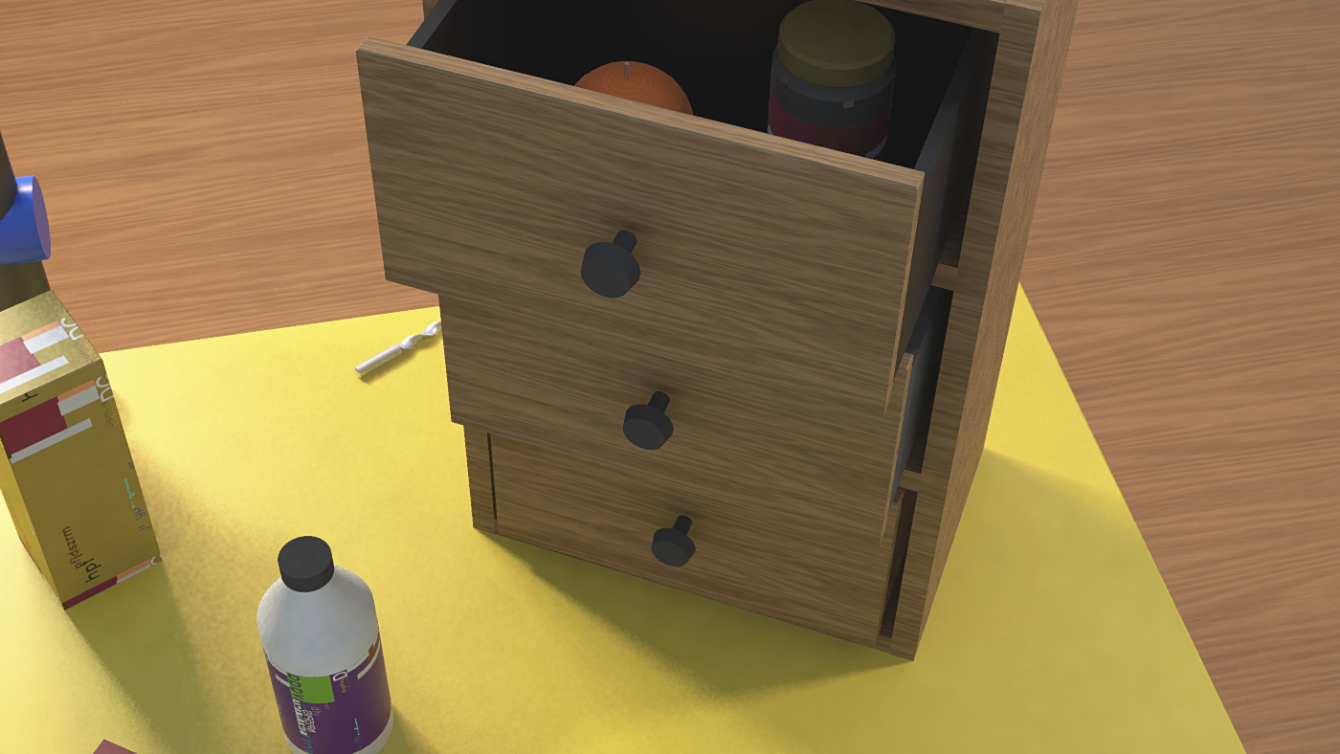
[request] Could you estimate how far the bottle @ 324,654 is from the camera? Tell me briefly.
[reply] The camera is 1.08 metres from the bottle @ 324,654.
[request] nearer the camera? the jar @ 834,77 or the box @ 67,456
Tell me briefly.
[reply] Pretty sure it's the jar.
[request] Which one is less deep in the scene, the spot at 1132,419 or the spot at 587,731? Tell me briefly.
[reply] It looks like the spot at 587,731 is nearer.
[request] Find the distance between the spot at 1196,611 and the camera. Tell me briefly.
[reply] Depth: 2.09 metres.
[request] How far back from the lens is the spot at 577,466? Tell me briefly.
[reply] The depth is 1.19 metres.
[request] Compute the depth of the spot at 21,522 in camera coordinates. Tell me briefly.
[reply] It's about 1.23 metres away.
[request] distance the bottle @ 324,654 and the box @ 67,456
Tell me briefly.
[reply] About 0.22 metres, straight-line.
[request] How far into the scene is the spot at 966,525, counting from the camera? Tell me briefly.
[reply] That's 1.30 metres.
